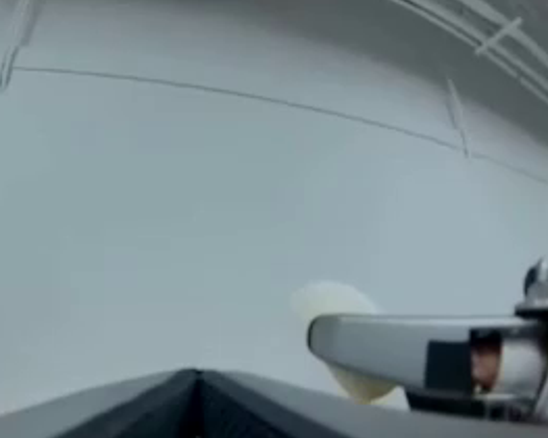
direct distance point x=419, y=274–point x=194, y=190 (centimetres)	112.2
direct distance point x=426, y=224–point x=57, y=101 (centimetres)	178.6
direct distance point x=117, y=278–point x=305, y=245 (centimetres)	71.8
point x=419, y=274 depth value (centimetres)	151.8
